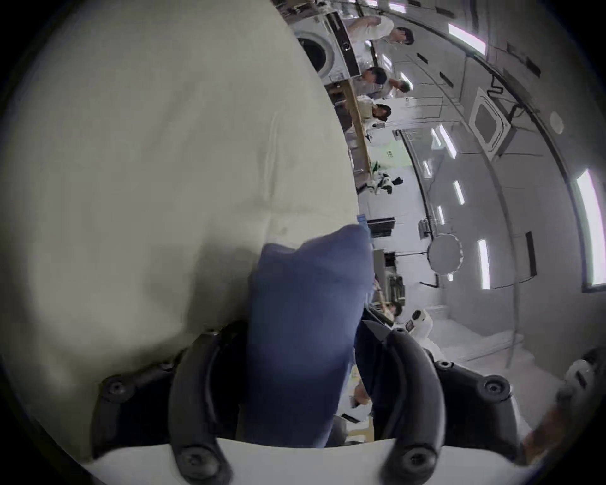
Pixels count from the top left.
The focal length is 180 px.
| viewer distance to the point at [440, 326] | 3.9 m |
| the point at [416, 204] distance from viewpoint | 4.7 m |
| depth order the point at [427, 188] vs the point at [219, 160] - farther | the point at [427, 188] |
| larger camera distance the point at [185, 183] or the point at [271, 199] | the point at [271, 199] |
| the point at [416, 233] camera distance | 4.9 m |
